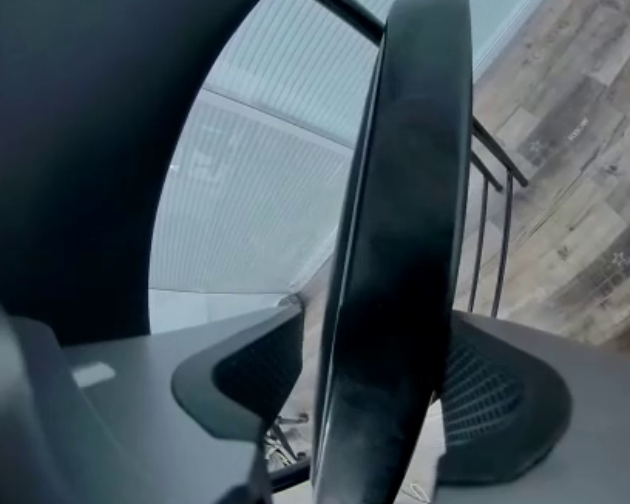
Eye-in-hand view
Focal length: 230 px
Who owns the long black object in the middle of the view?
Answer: I can't tell from the photo who owns it.
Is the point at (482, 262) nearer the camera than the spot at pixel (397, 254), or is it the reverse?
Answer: spot at pixel (397, 254)
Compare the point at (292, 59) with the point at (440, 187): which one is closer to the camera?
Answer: point at (440, 187)
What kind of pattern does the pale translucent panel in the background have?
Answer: It is covered in fine, narrow parallel lines.
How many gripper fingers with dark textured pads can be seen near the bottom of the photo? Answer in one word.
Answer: Two
